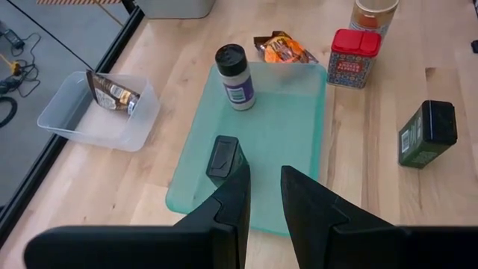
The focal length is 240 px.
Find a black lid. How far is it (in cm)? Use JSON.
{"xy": [231, 60], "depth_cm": 33.9}
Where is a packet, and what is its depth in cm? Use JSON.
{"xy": [116, 98], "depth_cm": 44.3}
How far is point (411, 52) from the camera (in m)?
0.426
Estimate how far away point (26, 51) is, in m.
2.214
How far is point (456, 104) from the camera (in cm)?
36.7
